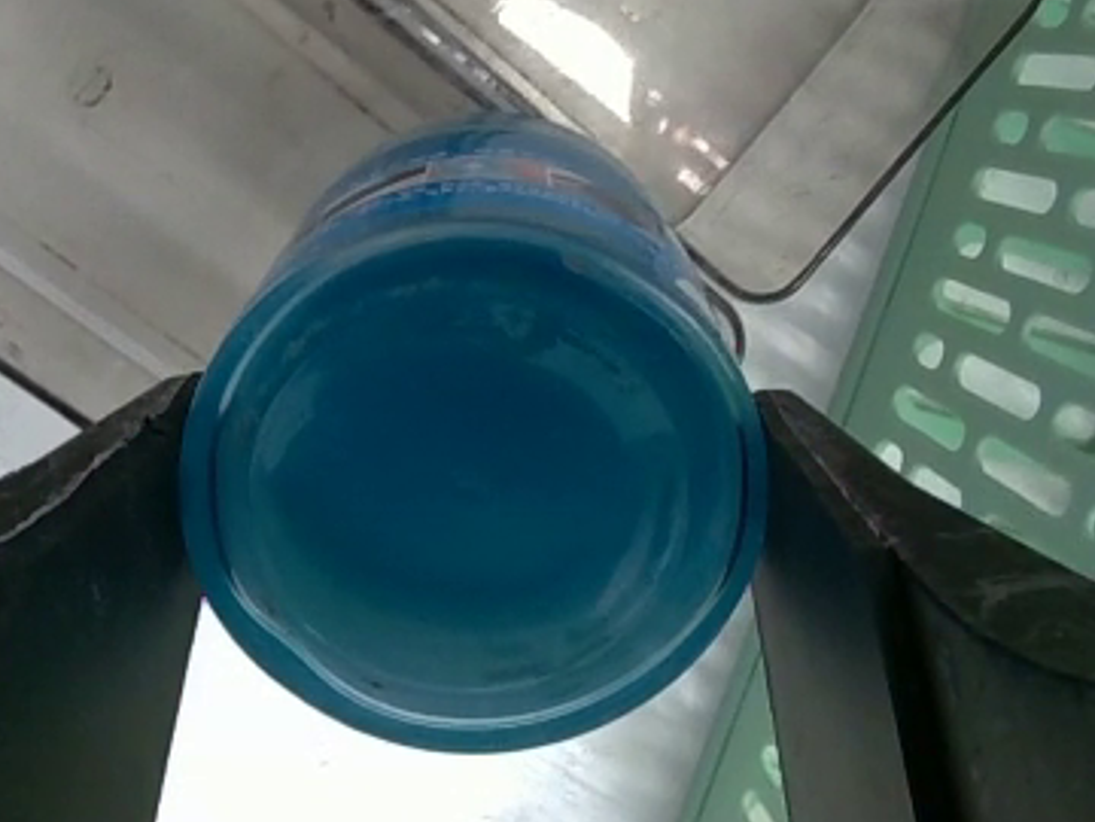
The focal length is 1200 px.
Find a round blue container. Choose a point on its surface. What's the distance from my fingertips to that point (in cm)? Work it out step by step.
Where the fingertips would meet: at (481, 414), depth ≈ 14.9 cm
Round blue container: at (476, 436), depth ≈ 13.1 cm
Forward = object depth − fingertip depth = 13.1 − 14.9 = -1.8 cm
Right of the fingertips ≈ 0.0 cm
Down from the fingertips ≈ 0.0 cm
Distance = √(forward² + right² + down²) = √((-1.8)² + 0.0² + 0.0²) = 1.8 cm
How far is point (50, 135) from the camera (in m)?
0.229
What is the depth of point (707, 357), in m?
0.128
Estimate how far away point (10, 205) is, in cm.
23.1
